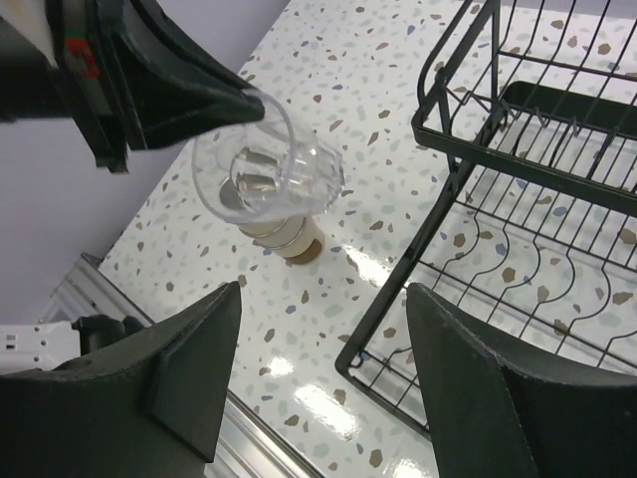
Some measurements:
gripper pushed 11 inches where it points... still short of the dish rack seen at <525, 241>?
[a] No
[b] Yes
a
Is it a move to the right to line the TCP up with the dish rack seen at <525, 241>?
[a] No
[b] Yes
b
